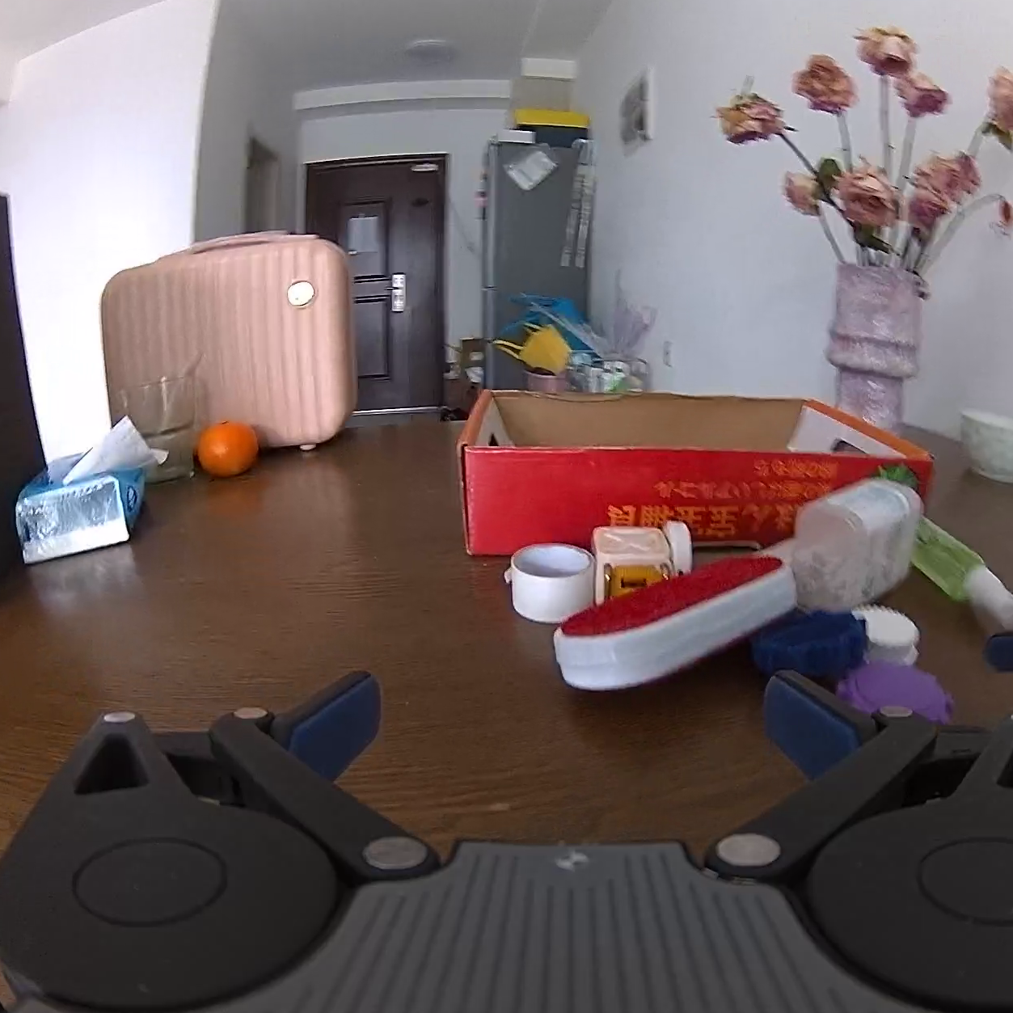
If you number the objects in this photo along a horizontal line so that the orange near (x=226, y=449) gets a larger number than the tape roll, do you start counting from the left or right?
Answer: right
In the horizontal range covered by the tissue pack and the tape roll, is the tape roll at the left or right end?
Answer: right
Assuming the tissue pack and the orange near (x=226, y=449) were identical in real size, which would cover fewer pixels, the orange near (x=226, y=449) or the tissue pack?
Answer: the orange
